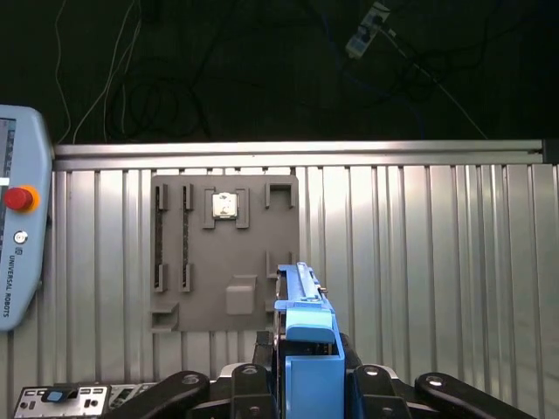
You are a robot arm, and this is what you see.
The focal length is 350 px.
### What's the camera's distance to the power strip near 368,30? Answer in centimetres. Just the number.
138.3

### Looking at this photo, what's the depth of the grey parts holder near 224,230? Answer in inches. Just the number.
19.0

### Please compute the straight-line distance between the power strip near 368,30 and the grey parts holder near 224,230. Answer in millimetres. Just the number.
1260

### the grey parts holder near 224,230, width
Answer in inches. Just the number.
7.8

